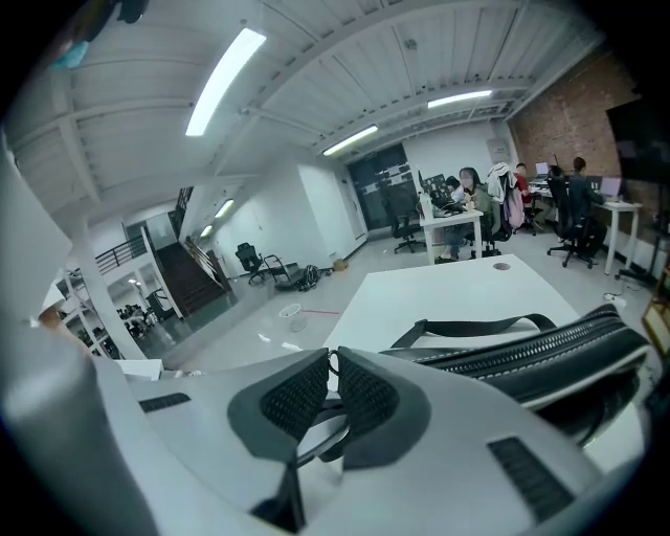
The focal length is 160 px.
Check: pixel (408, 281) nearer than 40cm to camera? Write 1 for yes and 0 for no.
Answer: 0
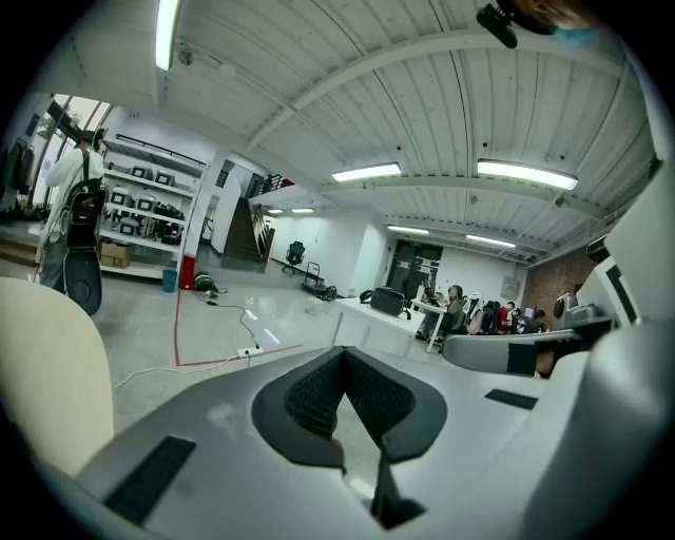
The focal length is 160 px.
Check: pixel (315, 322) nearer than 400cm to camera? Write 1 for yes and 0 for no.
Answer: 1
